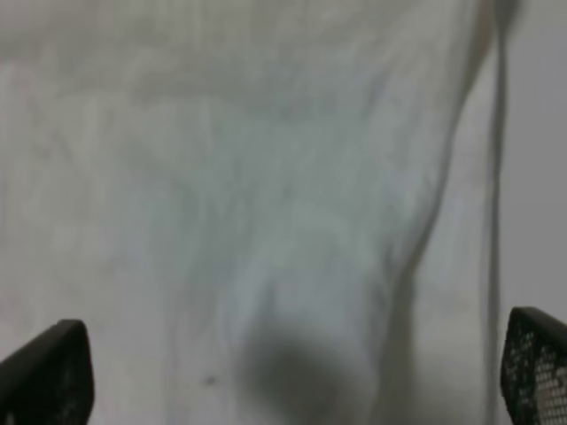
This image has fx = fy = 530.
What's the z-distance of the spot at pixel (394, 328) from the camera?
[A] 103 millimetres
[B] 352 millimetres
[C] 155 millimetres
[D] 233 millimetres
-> C
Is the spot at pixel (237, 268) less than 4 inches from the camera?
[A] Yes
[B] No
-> B
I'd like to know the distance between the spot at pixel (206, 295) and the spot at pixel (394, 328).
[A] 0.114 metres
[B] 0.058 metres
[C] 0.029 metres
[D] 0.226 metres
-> B
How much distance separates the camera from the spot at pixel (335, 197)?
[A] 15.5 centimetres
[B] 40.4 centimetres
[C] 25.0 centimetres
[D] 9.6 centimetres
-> A
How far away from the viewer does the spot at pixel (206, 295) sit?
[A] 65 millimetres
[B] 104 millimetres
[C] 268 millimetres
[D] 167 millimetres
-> D
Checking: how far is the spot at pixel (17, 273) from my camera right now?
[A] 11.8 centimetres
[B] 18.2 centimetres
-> B
